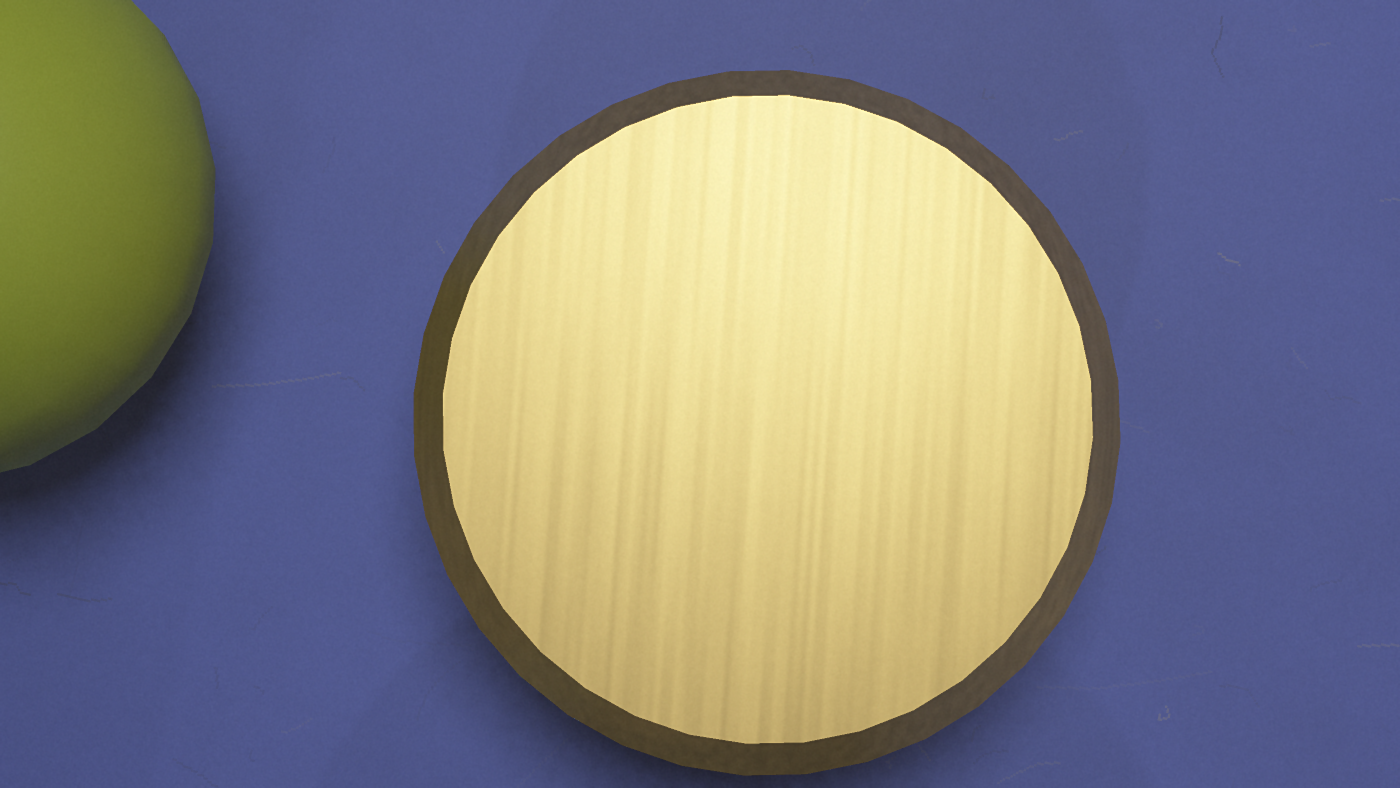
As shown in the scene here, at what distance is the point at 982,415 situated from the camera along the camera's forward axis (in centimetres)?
27.2

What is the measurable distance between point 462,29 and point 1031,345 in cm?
9.2

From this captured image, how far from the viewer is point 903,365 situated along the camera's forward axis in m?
0.273

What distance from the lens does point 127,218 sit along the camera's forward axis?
0.260 m

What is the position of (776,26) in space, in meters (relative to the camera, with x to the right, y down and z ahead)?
(0.010, -0.050, 0.312)

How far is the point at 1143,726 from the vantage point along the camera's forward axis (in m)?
0.304

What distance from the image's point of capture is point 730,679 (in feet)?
0.885

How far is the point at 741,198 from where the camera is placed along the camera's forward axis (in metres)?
0.275

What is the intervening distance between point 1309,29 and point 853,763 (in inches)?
4.71

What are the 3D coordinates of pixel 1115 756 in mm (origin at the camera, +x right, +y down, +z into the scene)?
(55, 48, 304)

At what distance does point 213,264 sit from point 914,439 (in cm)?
10.1

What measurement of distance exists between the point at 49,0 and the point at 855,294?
0.098m

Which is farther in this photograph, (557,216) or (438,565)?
(438,565)

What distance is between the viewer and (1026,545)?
27.1 cm

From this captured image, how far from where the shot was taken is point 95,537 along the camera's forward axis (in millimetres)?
306

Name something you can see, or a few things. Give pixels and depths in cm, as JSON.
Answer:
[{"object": "can", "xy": [766, 422], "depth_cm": 27.2}]
